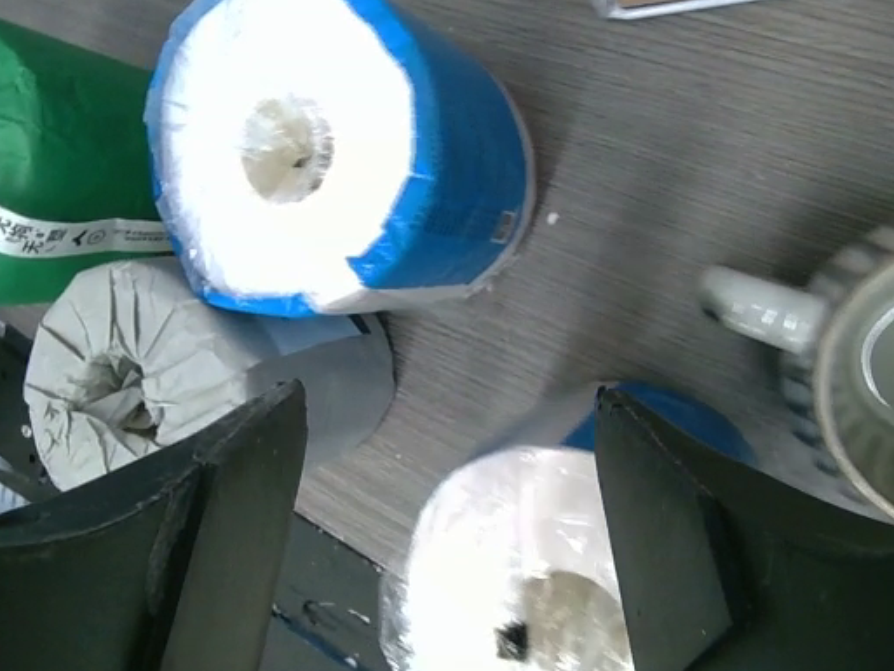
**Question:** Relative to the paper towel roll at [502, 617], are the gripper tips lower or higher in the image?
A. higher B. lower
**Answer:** A

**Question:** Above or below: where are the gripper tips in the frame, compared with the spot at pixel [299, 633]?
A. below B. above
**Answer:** B

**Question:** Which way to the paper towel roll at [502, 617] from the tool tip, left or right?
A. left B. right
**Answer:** B

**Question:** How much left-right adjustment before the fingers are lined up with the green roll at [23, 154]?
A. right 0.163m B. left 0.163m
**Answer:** B

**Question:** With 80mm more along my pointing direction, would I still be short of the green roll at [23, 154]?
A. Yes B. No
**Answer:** A

